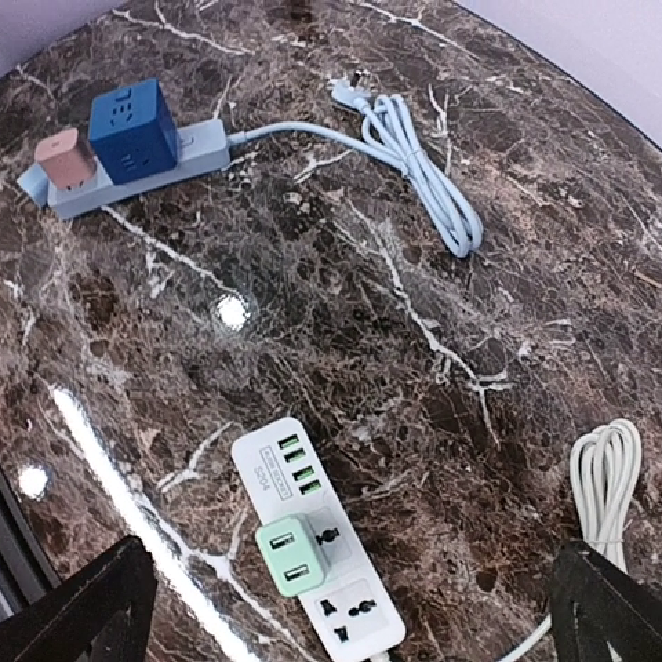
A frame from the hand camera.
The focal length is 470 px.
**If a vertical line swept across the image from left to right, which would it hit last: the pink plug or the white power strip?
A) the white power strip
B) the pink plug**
A

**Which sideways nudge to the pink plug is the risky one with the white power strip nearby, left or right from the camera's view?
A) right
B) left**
A

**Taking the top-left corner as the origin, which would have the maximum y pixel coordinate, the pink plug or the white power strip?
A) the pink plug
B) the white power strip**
B

